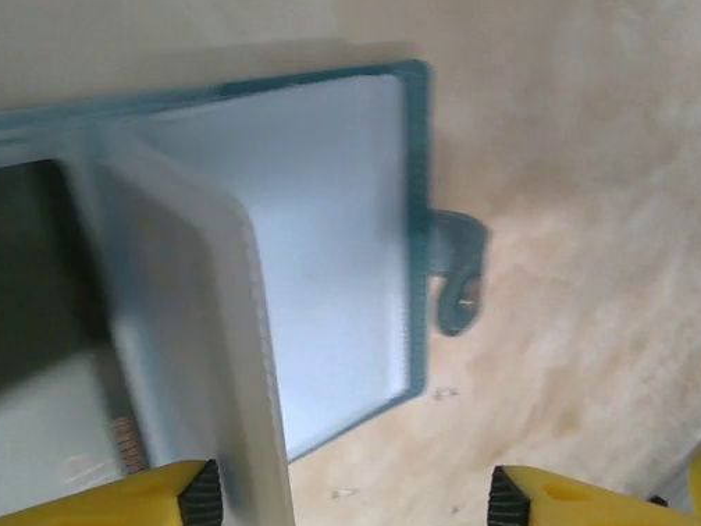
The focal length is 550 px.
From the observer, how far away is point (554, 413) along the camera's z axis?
26.8 centimetres

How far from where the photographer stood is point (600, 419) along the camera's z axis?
1.016ft

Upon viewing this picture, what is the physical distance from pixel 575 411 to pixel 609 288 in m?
0.07

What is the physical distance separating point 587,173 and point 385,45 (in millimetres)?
118

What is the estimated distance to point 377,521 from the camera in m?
0.20

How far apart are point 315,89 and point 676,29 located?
0.18 metres

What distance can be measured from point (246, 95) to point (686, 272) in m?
0.30

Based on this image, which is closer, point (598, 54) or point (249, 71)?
point (249, 71)

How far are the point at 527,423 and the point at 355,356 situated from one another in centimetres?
13.9

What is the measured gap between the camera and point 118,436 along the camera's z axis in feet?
0.37

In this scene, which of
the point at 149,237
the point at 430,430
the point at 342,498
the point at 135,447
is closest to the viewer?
the point at 149,237

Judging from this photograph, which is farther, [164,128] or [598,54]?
[598,54]

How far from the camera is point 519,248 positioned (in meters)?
0.20

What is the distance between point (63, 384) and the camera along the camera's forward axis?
0.10 metres

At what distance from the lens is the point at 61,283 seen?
0.325 feet

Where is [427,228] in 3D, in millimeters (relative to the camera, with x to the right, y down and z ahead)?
(22, -10, 159)

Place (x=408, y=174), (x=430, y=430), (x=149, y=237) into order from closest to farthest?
(x=149, y=237), (x=408, y=174), (x=430, y=430)

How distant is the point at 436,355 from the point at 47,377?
0.411ft

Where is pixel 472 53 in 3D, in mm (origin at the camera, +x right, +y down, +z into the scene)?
(35, -59, 158)

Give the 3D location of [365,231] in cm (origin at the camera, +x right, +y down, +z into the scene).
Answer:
(0.4, -0.8, 14.2)

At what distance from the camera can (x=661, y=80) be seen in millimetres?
231

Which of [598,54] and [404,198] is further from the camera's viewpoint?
[598,54]

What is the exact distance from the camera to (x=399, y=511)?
0.21 m
